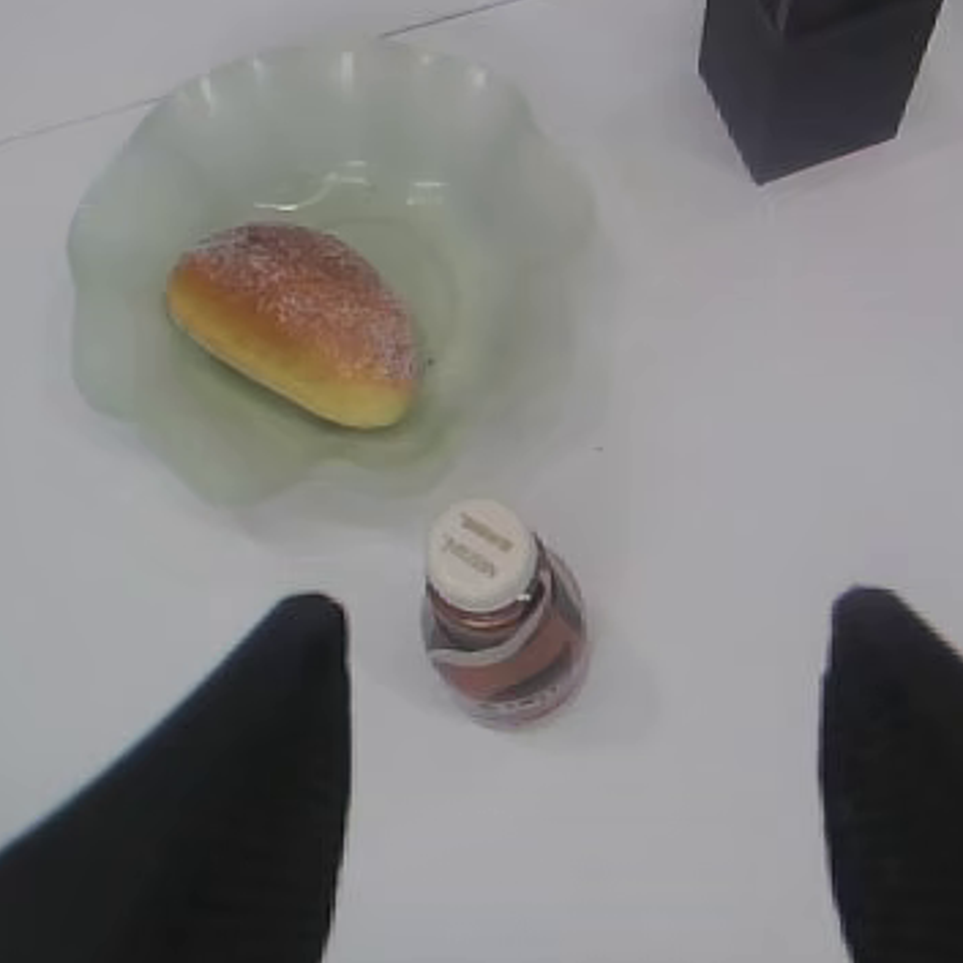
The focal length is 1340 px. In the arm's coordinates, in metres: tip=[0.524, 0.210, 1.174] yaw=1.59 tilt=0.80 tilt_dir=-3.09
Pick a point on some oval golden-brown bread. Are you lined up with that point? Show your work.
Oval golden-brown bread: pixel (290, 317)
Where the gripper would land, going straight down: (598, 895)
Offset right in the picture ≈ -0.122 m
Offset up in the picture ≈ 0.206 m
Picture right, in the arm's axes = (cos(yaw), sin(yaw)) = (cos(1.59), sin(1.59)) = (-0.019, 1.000)
Picture up, in the arm's axes = (-sin(yaw), cos(yaw)) = (-1.000, -0.019)
Move = offset right × picture right + offset up × picture up = -0.122 × (-0.019, 1.000) + 0.206 × (-1.000, -0.019) = (-0.204, -0.126) m
Goal = tip + move = (0.524, 0.210) + (-0.204, -0.126) = (0.320, 0.084) m
Distance to move = √((-0.204)² + (-0.126)²) = 0.240 m
Lined up (within 0.02 m)? 0.240 ≥ 0.02, so no
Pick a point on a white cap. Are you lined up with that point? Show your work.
White cap: pixel (484, 549)
Where the gripper would land, going straight down: (598, 895)
Offset right in the picture ≈ -0.032 m
Offset up in the picture ≈ 0.084 m
Picture right, in the arm's axes = (cos(yaw), sin(yaw)) = (cos(1.59), sin(1.59)) = (-0.019, 1.000)
Picture up, in the arm's axes = (-sin(yaw), cos(yaw)) = (-1.000, -0.019)
Move = offset right × picture right + offset up × picture up = -0.032 × (-0.019, 1.000) + 0.084 × (-1.000, -0.019) = (-0.083, -0.034) m
Goal = tip + move = (0.524, 0.210) + (-0.083, -0.034) = (0.441, 0.176) m
Distance to move = √((-0.083)² + (-0.034)²) = 0.090 m
Lined up (within 0.02 m)? 0.090 ≥ 0.02, so no
